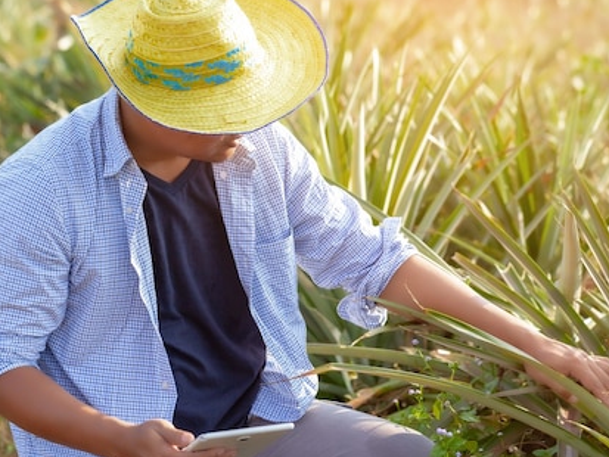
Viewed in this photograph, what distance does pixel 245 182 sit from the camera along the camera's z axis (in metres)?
2.68

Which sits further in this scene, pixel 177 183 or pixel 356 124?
pixel 356 124

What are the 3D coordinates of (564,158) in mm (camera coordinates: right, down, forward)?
(801, -216, 3880)

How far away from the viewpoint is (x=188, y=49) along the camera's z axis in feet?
7.69

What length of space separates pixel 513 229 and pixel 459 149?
391 millimetres

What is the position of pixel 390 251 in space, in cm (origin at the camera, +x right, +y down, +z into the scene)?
(19, 5, 279)

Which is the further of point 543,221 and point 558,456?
point 543,221

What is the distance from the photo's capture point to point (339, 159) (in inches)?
151

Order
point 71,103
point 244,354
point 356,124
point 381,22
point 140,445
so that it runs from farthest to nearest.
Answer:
1. point 381,22
2. point 71,103
3. point 356,124
4. point 244,354
5. point 140,445

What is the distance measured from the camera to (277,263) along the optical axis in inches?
109

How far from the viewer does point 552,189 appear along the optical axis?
3.94 metres

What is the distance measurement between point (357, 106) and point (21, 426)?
2.28 m

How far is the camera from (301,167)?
9.13 feet

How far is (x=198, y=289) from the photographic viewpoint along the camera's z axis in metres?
2.65

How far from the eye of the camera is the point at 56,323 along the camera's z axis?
245cm

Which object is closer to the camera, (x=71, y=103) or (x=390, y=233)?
(x=390, y=233)

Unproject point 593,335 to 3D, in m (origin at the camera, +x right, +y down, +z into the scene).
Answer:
(0.63, 0.23, 2.74)

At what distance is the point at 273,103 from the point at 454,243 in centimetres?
160

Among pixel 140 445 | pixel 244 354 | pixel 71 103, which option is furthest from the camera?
pixel 71 103

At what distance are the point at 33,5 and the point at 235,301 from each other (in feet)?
18.7

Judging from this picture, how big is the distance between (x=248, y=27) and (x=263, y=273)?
0.57 metres

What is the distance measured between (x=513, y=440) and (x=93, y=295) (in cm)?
98

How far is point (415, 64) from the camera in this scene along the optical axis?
4.77 metres
